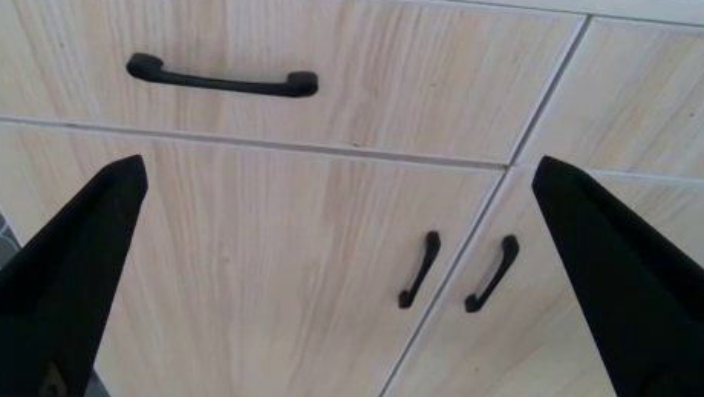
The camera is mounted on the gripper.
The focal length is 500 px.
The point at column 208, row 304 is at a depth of 562 millimeters.
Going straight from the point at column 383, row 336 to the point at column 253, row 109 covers 371 millimeters.
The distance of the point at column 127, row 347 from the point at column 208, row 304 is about 184 millimeters.
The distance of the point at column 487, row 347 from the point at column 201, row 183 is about 418 millimeters.
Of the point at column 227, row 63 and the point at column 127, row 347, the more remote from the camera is the point at column 127, row 347.
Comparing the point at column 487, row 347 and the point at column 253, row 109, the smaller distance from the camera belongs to the point at column 253, row 109.
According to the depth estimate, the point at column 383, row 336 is 621 millimeters from the camera.
